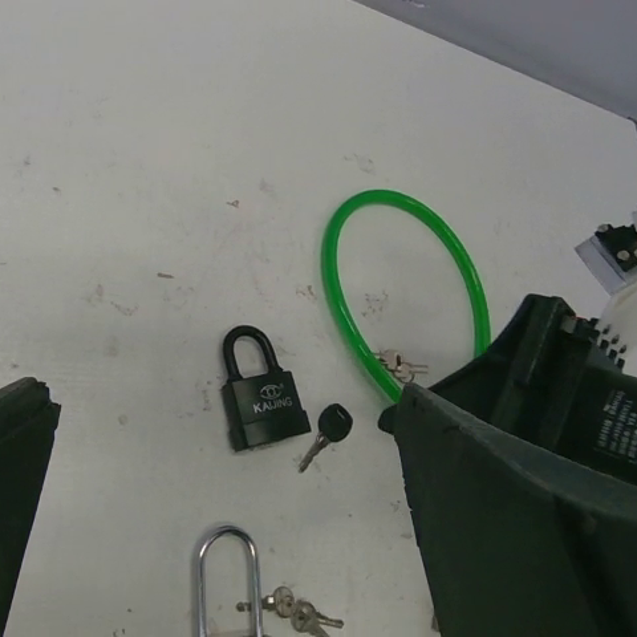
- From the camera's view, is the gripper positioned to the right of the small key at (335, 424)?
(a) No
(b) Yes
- a
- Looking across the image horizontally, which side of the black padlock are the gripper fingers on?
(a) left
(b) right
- a
